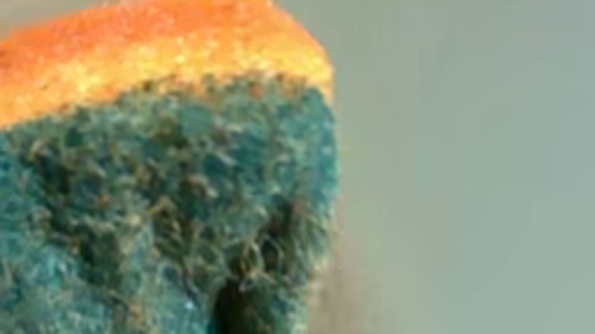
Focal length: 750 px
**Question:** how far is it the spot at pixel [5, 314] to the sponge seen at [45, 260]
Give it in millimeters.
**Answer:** 6

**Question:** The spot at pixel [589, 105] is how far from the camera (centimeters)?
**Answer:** 47

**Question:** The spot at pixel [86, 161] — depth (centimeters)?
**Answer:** 6

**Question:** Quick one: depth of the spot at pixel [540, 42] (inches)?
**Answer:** 18

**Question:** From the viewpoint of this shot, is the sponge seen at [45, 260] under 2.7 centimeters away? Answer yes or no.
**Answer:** no

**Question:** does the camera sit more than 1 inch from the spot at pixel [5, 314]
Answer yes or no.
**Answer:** yes

